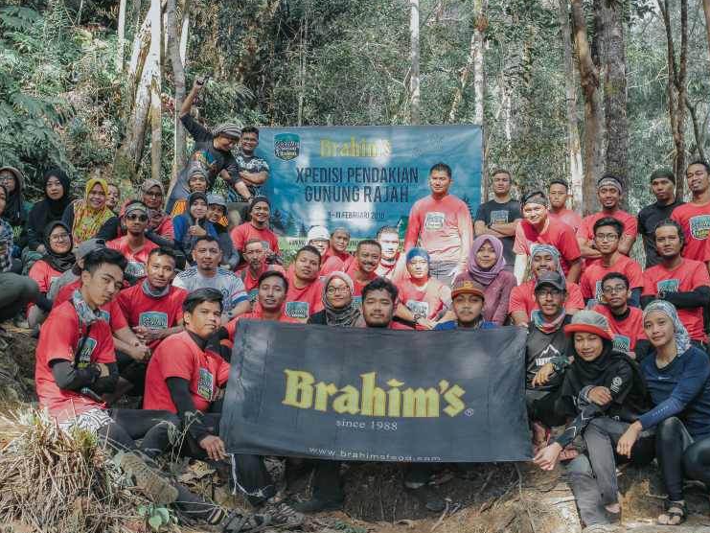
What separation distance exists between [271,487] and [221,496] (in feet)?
1.21

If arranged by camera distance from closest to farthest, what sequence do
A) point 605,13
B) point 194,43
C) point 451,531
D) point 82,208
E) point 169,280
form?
1. point 451,531
2. point 169,280
3. point 82,208
4. point 605,13
5. point 194,43

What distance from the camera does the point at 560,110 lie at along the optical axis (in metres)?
23.8

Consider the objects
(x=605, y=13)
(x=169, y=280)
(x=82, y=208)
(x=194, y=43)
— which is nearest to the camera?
(x=169, y=280)

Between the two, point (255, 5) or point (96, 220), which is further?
point (255, 5)

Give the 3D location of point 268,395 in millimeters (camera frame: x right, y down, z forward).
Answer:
(-647, 968, 6044)

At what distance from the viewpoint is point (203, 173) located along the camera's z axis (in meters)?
8.92

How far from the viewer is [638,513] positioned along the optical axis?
5.45 metres

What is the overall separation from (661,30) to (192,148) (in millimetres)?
26041

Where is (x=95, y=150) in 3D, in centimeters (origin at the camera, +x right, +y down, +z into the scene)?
(-447, -199, 1402)

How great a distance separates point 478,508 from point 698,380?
1.80 meters

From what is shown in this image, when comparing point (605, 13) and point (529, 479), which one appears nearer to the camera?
point (529, 479)

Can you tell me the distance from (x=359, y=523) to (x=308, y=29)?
648 inches

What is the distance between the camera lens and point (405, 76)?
21957 mm

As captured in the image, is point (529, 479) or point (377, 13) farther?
point (377, 13)

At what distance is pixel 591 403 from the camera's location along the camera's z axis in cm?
548

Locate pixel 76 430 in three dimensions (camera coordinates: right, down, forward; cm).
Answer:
(-170, 100, 491)

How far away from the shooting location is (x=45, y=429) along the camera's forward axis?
4.86 meters

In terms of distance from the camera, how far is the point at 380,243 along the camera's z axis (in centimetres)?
829

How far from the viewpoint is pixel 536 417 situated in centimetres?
608

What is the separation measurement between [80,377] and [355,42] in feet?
55.5

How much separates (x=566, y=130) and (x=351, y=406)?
751 inches

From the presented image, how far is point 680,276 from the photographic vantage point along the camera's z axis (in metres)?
6.50
